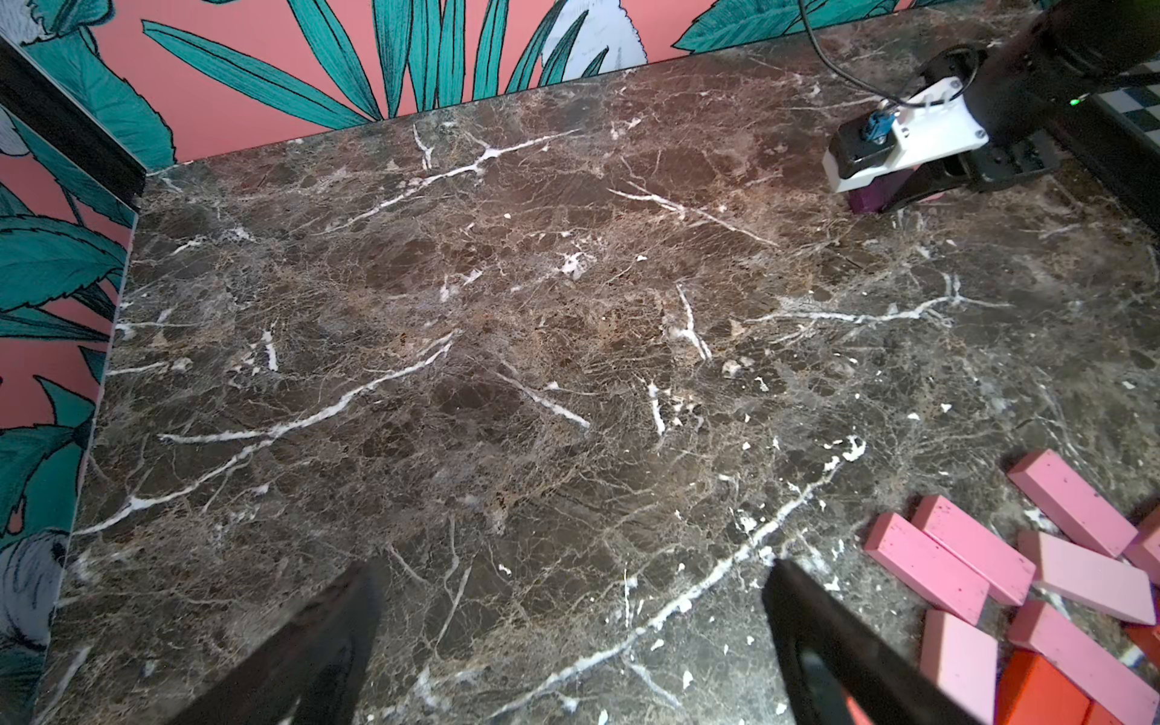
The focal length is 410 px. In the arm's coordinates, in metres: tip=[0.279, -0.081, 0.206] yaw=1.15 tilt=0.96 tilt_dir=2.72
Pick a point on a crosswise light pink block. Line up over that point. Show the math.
Crosswise light pink block: at (960, 650)
Spot straight below the gripper: (570, 584)
Error right in the picture: about 0.226 m
Error up in the picture: about -0.033 m
Picture right, in the arm's axes = (cos(yaw), sin(yaw)) = (cos(1.15), sin(1.15)) = (0.408, 0.913)
Picture up, in the arm's axes = (-sin(yaw), cos(yaw)) = (-0.913, 0.408)
Move = error right * picture right + error up * picture up = 0.226 * (0.408, 0.913) + (-0.033) * (-0.913, 0.408) = (0.122, 0.193) m
Target = tip + move = (0.279, -0.081) + (0.122, 0.193) = (0.401, 0.112) m
Distance to move = sqrt(0.122^2 + 0.193^2) = 0.228 m
Lined up to begin with (within 0.02 m)? 0.228 >= 0.02, so no
